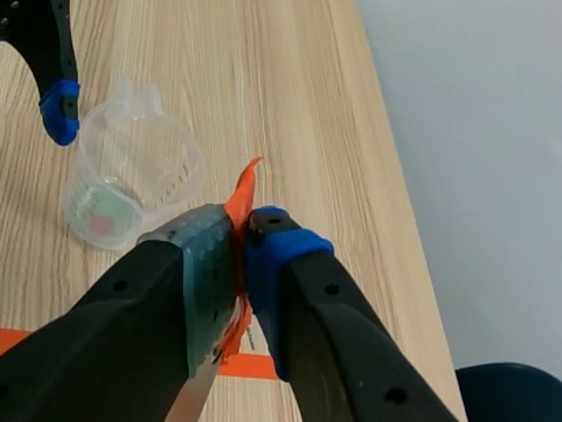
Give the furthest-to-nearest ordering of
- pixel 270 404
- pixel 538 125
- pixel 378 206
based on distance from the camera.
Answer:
pixel 538 125 > pixel 378 206 > pixel 270 404

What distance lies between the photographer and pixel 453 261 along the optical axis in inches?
44.98

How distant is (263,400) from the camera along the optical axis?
43.4cm

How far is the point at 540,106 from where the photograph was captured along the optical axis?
0.89 metres

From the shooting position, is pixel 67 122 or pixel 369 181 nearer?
pixel 67 122

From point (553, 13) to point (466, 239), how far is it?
466 mm

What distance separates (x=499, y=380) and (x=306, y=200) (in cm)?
29.1

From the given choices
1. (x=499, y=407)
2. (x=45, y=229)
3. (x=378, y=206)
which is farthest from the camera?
(x=378, y=206)

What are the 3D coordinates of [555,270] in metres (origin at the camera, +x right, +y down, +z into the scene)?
(0.552, 0.120, 1.057)

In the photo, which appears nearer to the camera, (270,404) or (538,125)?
(270,404)

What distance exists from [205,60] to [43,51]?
1.147ft

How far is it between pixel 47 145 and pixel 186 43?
0.748 feet

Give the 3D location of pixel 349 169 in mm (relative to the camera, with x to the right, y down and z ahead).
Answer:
(84, -51, 656)

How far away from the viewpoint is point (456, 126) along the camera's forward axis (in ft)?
3.18

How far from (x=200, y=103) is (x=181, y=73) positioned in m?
0.04

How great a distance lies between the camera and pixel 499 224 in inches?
41.16

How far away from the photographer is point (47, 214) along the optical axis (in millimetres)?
411

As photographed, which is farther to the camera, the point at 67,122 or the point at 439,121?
the point at 439,121

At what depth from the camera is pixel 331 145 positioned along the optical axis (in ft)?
2.16

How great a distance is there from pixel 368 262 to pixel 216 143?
209mm

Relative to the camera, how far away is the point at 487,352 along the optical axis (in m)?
1.26

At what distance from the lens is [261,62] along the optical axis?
665mm

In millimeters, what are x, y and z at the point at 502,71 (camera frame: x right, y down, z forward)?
(368, -231, 880)
